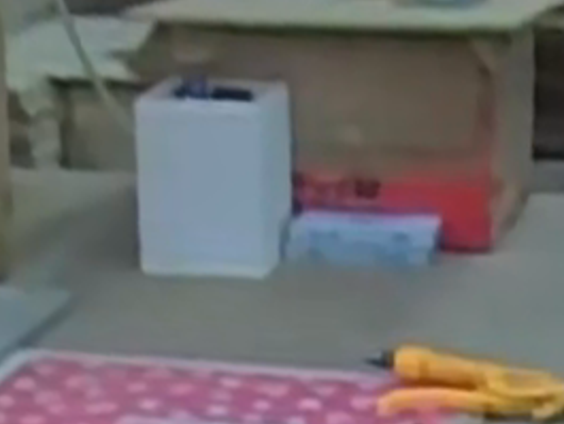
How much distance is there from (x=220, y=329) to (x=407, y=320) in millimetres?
169

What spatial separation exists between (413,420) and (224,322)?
0.398 metres

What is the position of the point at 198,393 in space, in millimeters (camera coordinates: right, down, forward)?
(-55, 122, 1141)

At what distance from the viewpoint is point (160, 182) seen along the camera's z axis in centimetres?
138.0

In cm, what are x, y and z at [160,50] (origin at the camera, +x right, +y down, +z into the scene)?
(-10.6, -14.2, 150.6)

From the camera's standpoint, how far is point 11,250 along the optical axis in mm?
1375

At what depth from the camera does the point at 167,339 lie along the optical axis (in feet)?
4.640

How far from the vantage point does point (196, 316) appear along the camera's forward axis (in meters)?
1.429

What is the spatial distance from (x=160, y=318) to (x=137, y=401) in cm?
29.3

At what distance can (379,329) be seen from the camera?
4.836ft

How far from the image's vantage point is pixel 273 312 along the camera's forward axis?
4.746 ft

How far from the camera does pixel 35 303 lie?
134.4 cm

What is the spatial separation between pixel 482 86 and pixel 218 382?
39.9 cm

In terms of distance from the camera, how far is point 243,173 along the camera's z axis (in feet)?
4.666

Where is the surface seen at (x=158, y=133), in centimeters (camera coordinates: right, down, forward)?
(-9.9, -6.3, 138.3)

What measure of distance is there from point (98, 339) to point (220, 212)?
143 millimetres

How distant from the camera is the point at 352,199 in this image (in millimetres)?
1494
